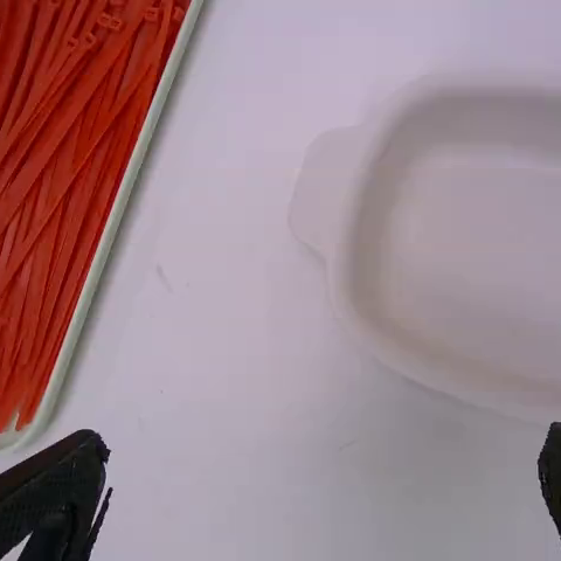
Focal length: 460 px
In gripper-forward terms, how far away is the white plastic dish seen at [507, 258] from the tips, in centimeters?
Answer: About 14.2 cm.
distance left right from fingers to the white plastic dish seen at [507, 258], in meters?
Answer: Right by 0.092 m.
